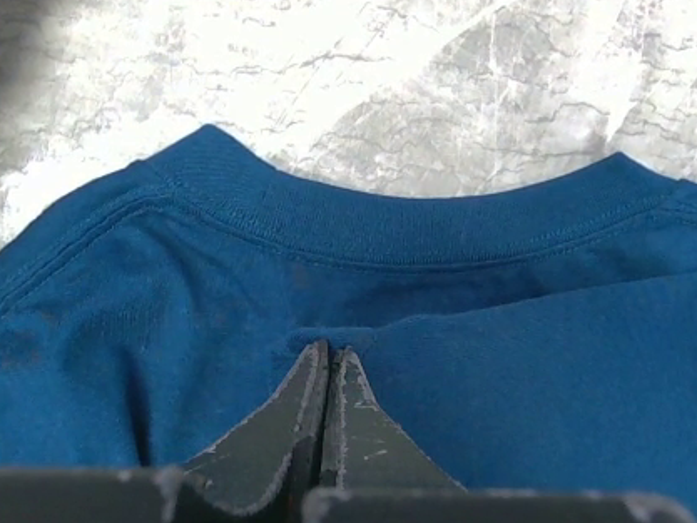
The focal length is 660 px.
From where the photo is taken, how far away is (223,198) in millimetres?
207

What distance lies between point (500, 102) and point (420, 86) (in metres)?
0.03

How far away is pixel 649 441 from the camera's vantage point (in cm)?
20.3

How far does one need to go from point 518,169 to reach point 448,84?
38mm

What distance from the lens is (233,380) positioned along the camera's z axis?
21.3 cm

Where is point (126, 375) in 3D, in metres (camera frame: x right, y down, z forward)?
(-0.069, 0.035, 0.203)

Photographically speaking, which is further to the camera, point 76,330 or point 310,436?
point 76,330

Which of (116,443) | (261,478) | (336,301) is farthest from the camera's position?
(336,301)

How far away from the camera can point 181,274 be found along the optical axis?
20.6 centimetres

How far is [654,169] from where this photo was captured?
234mm

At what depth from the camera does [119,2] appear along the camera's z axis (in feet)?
0.69

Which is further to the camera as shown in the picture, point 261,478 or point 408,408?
point 408,408

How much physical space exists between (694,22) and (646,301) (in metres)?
0.11

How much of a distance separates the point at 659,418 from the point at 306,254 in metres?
0.12

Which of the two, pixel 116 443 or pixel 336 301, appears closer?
pixel 116 443

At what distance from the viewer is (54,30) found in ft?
0.69

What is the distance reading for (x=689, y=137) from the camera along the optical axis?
23.6 cm

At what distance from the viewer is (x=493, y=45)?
8.92 inches

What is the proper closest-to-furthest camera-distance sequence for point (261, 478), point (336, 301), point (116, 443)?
point (261, 478), point (116, 443), point (336, 301)

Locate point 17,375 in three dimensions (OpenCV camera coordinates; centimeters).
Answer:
(-9.9, 3.4, 19.6)

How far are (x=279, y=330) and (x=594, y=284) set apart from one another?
10.9 centimetres

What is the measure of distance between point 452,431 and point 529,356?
3.3cm

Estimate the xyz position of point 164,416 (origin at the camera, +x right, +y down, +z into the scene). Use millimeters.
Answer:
(-59, 50, 208)
